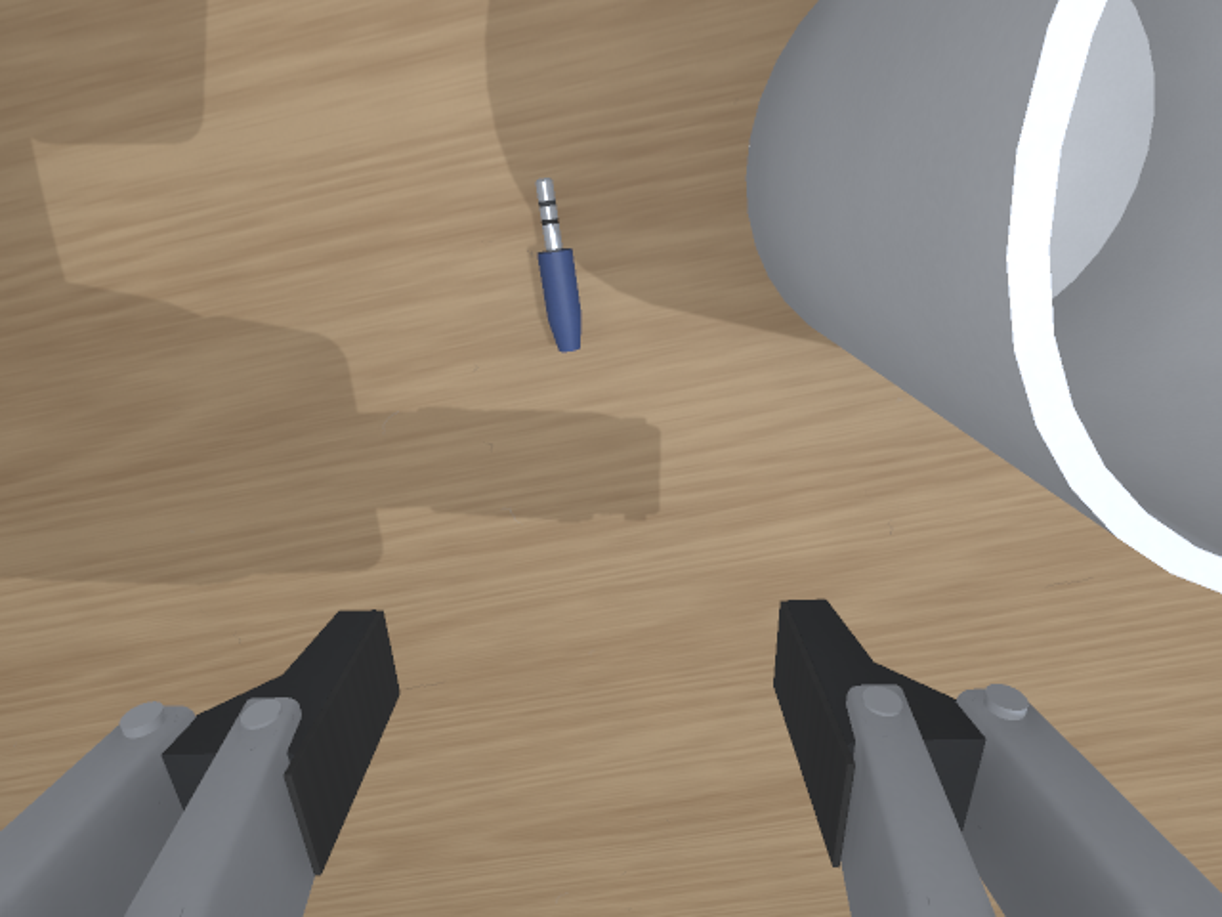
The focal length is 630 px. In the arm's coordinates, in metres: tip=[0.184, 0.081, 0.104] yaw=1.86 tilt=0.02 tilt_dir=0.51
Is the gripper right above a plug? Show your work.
Plug: at (558, 274)
Spot straight below the gripper: (593, 495)
Error right in the picture ≈ -0.004 m
Error up in the picture ≈ 0.056 m
Picture right, in the arm's axes = (cos(yaw), sin(yaw)) = (cos(1.86), sin(1.86)) = (-0.285, 0.958)
Picture up, in the arm's axes = (-sin(yaw), cos(yaw)) = (-0.958, -0.285)
Move = error right * picture right + error up * picture up = -0.004 * (-0.285, 0.958) + 0.056 * (-0.958, -0.285) = (-0.053, -0.020) m
Goal = tip + move = (0.184, 0.081) + (-0.053, -0.020) = (0.131, 0.061) m
Distance to move = sqrt((-0.053)^2 + (-0.020)^2) = 0.057 m
Lined up (within 0.02 m)? 0.057 >= 0.02, so no
